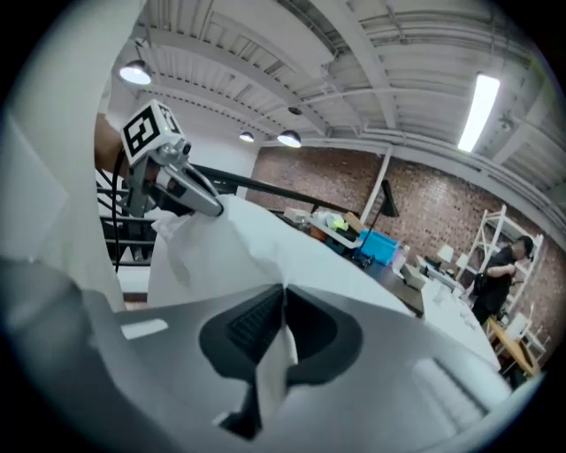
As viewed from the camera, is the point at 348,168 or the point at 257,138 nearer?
the point at 348,168

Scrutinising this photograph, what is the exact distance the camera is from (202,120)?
3.895m

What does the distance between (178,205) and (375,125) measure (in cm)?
356.1

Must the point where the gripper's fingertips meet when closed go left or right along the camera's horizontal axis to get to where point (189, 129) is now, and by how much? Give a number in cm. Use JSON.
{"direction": "left", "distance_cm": 355.7}

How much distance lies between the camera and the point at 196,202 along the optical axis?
0.172m

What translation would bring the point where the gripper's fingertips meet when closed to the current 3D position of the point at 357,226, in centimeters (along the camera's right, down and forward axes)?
(65.3, -0.1, 97.4)

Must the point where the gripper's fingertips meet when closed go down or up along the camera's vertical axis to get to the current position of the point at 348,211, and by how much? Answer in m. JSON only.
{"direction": "up", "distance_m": 0.239}

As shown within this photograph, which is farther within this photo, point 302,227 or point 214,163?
point 214,163

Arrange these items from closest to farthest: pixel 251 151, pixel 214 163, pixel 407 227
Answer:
pixel 407 227 → pixel 214 163 → pixel 251 151

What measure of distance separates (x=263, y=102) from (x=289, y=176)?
2.392 meters

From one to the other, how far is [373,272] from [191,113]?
6518 millimetres

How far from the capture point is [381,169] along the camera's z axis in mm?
2210

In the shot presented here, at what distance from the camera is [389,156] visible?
81.66 inches

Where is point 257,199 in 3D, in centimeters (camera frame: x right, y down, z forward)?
(-115.5, -94.2, 568.9)

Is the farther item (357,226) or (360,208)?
(360,208)

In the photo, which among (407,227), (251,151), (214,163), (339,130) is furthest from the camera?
(251,151)

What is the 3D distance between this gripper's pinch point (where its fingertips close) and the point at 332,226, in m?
0.800

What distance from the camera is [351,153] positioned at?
282.2 cm

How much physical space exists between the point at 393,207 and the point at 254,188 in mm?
990

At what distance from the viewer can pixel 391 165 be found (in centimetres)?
216.3

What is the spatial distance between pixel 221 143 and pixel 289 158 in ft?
9.976

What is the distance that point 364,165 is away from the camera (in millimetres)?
2594

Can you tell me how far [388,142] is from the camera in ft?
6.876

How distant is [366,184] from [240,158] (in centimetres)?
532.2

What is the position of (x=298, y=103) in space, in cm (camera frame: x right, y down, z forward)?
(26.7, -219.7, 200.7)

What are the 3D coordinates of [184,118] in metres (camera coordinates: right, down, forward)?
(-3.679, -3.797, 3.452)

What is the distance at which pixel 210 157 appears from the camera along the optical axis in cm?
480.2
